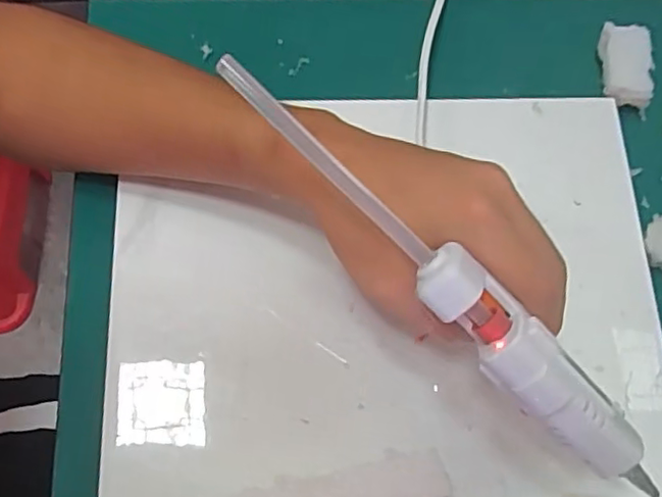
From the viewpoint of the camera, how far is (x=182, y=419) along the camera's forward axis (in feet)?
1.008

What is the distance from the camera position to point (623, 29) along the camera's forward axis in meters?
0.434

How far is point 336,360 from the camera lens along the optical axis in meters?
0.325

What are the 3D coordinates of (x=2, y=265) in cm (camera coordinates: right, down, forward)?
(-56.6, 3.8, 106.3)

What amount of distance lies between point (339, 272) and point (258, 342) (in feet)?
0.193

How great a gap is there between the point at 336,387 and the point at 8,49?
0.240 metres

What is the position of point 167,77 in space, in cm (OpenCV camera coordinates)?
(-8.1, -8.0, 32.2)

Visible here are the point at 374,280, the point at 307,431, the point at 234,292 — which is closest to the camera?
the point at 374,280

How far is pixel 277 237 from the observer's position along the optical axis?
35.5 centimetres

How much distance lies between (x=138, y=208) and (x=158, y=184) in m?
0.019

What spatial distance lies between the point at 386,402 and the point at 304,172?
123 millimetres

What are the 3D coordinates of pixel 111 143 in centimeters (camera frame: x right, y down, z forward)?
(-11.3, -5.0, 32.9)

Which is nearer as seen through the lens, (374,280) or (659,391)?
(374,280)

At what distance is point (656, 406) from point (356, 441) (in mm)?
160

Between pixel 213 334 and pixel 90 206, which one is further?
pixel 90 206

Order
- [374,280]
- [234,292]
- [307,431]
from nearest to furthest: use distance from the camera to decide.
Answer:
[374,280] → [307,431] → [234,292]

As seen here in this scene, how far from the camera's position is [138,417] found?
306 mm

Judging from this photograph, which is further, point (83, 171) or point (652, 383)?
point (83, 171)

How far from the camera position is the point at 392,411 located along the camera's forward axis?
312 mm

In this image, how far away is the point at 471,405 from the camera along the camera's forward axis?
1.036 ft

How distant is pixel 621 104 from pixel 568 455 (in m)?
0.226

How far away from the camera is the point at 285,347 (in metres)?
0.328

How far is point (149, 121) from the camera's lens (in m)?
0.314
